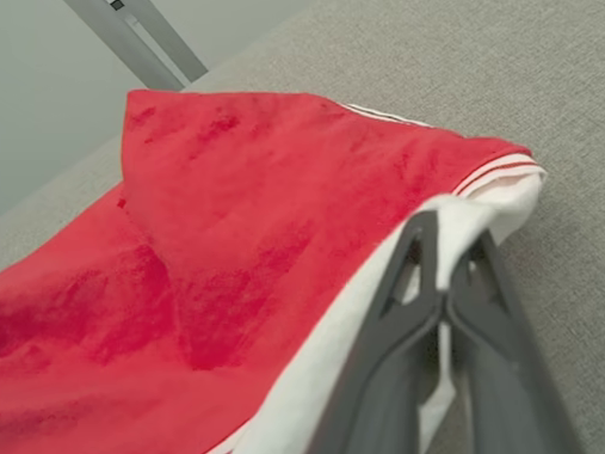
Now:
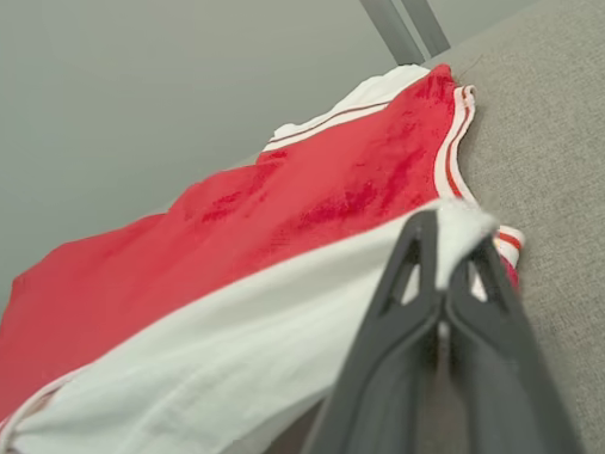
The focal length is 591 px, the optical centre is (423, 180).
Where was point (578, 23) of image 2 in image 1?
[278, 62]
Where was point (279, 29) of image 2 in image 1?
[17, 81]
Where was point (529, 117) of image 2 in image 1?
hidden
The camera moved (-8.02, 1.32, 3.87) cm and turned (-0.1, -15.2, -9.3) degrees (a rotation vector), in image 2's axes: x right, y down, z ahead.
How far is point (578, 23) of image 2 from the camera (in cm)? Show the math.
Same point in image 1: (278, 62)
Lens distortion: small
Corrected for the turn = (278, 62) rotated by (0.1, 15.2, 9.3) degrees = (457, 55)
Parallax in x = 457 − 578 = -121 px
Pixels from centre = 457 − 423 = 34 px
Depth = (focal length × move right − pixels from centre × move ahead) ÷ parallax = (591 × (-8.02) − 34 × 3.87) ÷ (-121) = (-4739.82 − 131.58) ÷ (-121) = -4871.4 ÷ (-121) = 40.3 cm
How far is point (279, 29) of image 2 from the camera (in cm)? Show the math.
Same point in image 1: (17, 81)
Lens distortion: too large to triangulate
Depth ≈ 79.5 cm
